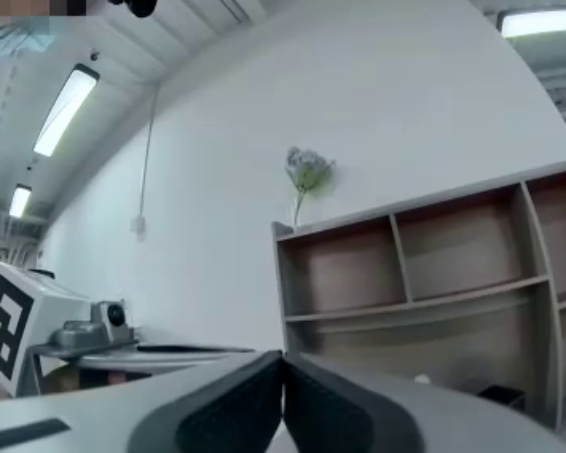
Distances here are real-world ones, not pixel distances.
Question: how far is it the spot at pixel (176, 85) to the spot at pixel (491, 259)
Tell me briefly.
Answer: Around 194.0 cm.

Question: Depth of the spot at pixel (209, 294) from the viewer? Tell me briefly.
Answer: 92.6 cm from the camera.

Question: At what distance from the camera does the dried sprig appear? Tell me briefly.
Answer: That's 72.0 cm.

